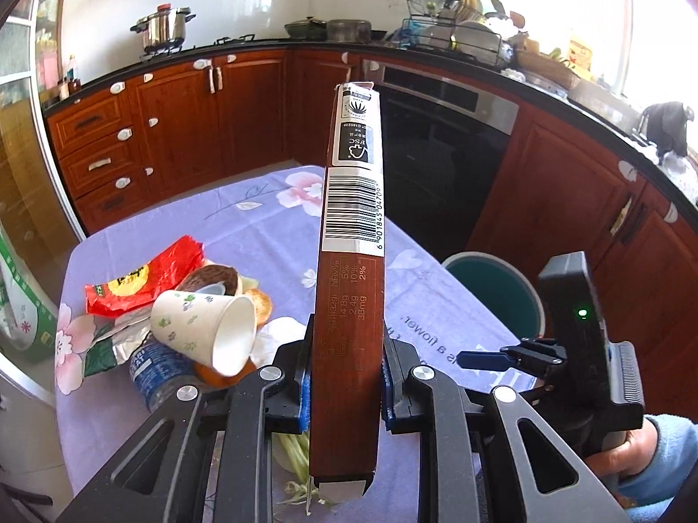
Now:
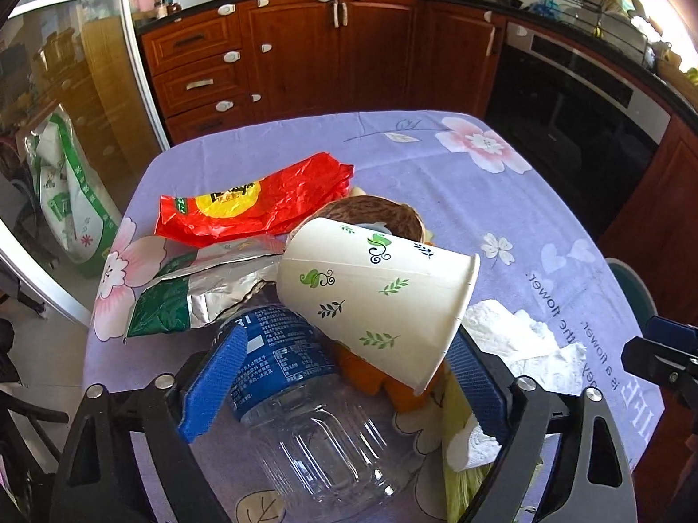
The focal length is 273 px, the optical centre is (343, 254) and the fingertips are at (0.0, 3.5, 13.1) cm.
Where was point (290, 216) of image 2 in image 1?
[168, 288]
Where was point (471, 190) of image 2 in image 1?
[299, 238]
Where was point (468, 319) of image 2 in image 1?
[263, 332]
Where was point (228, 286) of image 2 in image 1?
[133, 337]
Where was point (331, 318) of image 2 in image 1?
[173, 341]
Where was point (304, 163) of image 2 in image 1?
[174, 246]
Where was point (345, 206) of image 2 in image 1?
[199, 274]
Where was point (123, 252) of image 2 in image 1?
[67, 330]
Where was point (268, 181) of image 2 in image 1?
[153, 263]
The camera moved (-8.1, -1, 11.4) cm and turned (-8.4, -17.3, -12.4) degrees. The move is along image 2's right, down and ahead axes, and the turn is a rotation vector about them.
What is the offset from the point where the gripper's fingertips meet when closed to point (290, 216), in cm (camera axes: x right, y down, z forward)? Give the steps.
In image 1: (168, 288)
Lens distortion: too large to triangulate
Depth by eye ~ 24.6 cm
Right of the camera = (x - centre x) * depth / focal length = (290 - 343) * 24.6 / 273 = -4.8 cm
Down from the camera = (y - centre y) * depth / focal length = (216 - 254) * 24.6 / 273 = -3.4 cm
From the fingertips = (right, down, depth) - fingertips = (-4.8, -3.4, 24.6) - (0.0, 3.5, 13.1) = (-4.8, -6.9, 11.5) cm
Between the fingers? no
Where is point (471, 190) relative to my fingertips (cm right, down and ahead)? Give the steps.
In image 1: (299, 238)
Lens distortion: too large to triangulate
Depth by eye ~ 28.8 cm
Right of the camera ~ 15.0 cm
Down from the camera ~ -7.5 cm
From the fingertips = (right, down, depth) - fingertips = (15.0, -7.5, 28.8) - (0.0, 3.5, 13.1) = (15.0, -11.0, 15.7) cm
Between the fingers? no
